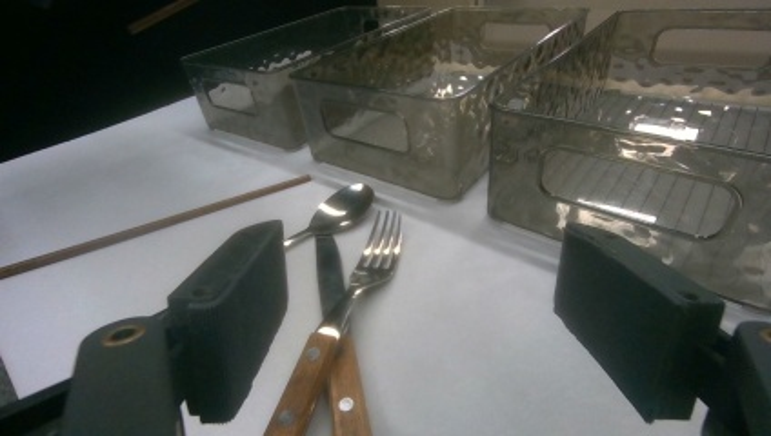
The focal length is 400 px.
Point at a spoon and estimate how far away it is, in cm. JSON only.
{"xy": [340, 211], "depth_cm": 27.7}
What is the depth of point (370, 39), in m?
0.396
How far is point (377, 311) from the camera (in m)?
0.211
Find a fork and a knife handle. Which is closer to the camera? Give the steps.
Fork: pixel (375, 267), depth ≈ 23.4 cm
Knife handle: pixel (346, 387), depth ≈ 16.3 cm
Depths: 16.3 < 23.4
Answer: knife handle
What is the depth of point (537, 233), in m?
0.245
